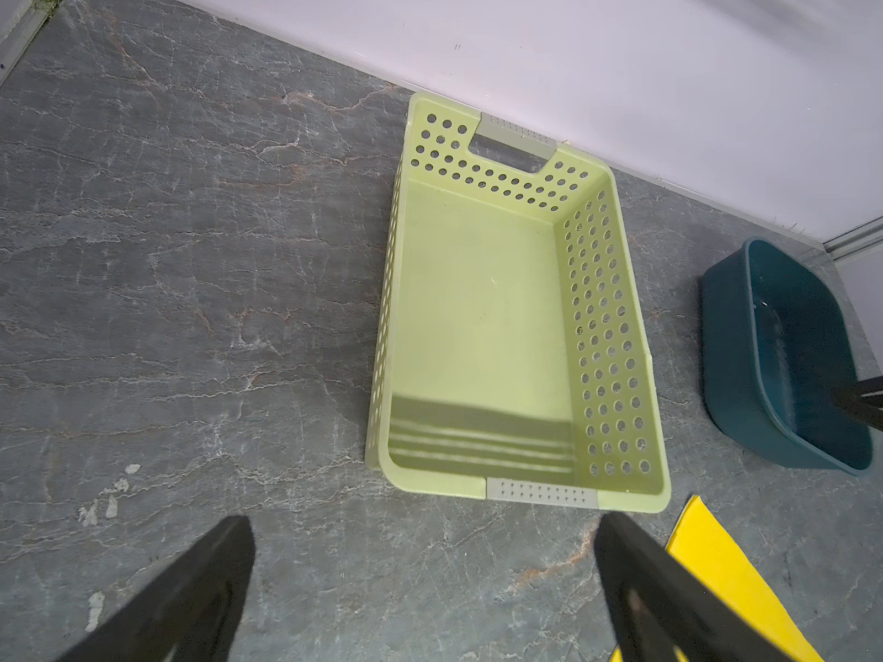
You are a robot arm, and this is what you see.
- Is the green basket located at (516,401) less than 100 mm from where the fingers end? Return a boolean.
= false
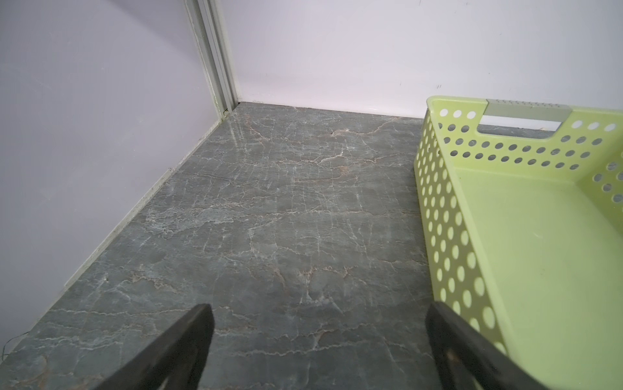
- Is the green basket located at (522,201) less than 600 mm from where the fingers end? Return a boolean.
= true
